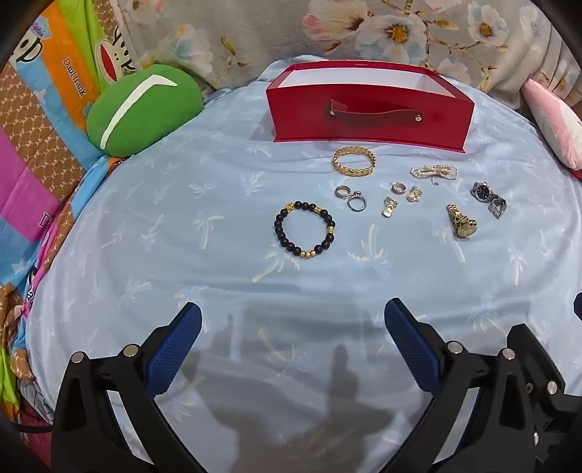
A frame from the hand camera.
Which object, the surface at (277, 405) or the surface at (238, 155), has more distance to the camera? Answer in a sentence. Seen from the camera, of the surface at (277, 405) and the surface at (238, 155) the further one is the surface at (238, 155).
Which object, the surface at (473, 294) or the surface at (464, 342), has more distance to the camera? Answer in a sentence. Seen from the camera, of the surface at (473, 294) and the surface at (464, 342) the further one is the surface at (473, 294).
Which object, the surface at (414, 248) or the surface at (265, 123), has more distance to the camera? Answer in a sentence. Seen from the camera, of the surface at (414, 248) and the surface at (265, 123) the further one is the surface at (265, 123).
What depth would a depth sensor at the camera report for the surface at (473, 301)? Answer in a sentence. The surface at (473, 301) sits 142 millimeters from the camera.
